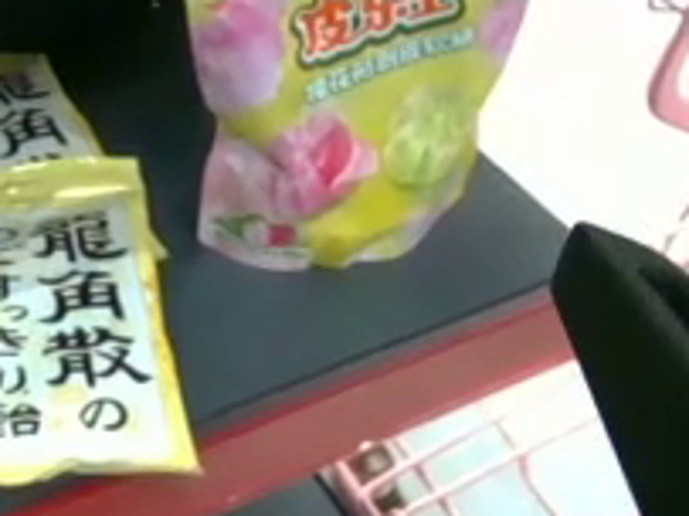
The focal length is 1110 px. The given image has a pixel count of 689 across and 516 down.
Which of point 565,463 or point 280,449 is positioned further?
point 565,463

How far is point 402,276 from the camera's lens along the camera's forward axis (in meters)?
0.58

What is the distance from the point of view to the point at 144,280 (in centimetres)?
50.6

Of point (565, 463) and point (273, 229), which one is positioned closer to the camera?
point (273, 229)

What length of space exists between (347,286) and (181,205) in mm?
95

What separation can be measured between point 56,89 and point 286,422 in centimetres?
22.9

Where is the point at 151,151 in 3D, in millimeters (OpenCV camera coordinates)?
(-104, -58, 604)

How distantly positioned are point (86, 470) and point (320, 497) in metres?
0.50

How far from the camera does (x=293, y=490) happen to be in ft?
2.99

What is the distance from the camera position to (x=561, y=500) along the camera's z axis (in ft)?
3.77

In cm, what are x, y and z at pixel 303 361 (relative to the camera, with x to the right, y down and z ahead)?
(-2.0, 4.8, 52.7)

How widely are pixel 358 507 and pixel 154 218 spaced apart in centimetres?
41.0

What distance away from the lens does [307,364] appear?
52.7 centimetres

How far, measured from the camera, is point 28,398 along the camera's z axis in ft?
1.46

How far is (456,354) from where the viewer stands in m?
0.57

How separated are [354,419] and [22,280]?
17.0 centimetres

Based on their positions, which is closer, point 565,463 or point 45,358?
point 45,358

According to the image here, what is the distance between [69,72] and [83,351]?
0.22 m

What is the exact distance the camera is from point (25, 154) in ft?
1.83

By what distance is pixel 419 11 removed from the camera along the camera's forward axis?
51.7cm

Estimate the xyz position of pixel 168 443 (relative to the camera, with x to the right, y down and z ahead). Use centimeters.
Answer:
(-7.1, 7.6, 45.1)
